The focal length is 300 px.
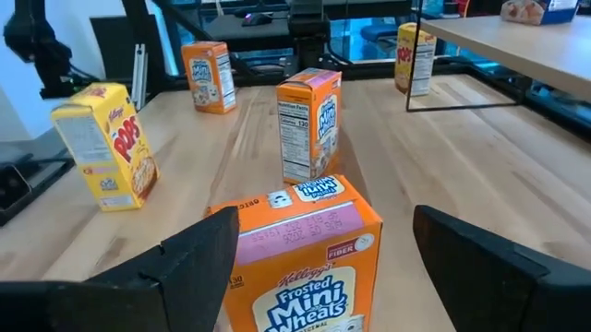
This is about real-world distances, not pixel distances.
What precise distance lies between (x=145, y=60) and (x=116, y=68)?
3369 mm

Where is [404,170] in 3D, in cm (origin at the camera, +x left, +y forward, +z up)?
(-12.8, 37.7, -0.4)

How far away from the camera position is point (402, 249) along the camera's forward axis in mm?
270

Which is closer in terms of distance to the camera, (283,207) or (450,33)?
(283,207)

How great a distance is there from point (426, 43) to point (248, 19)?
0.810 m

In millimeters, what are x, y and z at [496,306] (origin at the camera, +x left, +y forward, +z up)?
(-44, 67, -32)

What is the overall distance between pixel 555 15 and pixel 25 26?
3.174ft

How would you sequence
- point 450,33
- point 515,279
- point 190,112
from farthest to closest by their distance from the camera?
point 190,112 > point 450,33 > point 515,279

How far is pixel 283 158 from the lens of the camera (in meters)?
0.348

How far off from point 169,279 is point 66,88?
0.887 meters

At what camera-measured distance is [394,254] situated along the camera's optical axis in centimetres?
26.5

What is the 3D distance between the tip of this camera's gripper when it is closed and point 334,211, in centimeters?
2.1

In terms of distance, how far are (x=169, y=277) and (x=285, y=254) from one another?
0.207 ft

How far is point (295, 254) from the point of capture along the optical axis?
0.121 m

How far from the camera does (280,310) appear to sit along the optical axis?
13.6 cm

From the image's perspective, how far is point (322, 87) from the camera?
30.3 cm

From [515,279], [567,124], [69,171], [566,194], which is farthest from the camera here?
[567,124]

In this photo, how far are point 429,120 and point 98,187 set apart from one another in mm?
476

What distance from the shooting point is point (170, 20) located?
2.055ft

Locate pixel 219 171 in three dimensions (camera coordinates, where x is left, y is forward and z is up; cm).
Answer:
(11.0, 39.8, -0.6)

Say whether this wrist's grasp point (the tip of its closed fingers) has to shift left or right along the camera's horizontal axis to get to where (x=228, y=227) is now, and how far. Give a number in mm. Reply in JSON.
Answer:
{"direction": "left", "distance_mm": 34}

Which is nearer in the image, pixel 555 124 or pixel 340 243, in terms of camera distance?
pixel 340 243

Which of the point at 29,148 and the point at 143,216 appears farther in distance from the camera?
the point at 29,148

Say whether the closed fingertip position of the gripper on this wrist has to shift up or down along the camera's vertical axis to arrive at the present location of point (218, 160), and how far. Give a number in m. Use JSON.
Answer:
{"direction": "up", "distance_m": 0.028}

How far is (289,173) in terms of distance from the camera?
14.01 inches

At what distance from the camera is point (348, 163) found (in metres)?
0.396

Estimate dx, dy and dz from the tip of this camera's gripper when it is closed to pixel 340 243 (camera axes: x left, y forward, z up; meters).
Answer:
(-0.006, 0.017, -0.014)
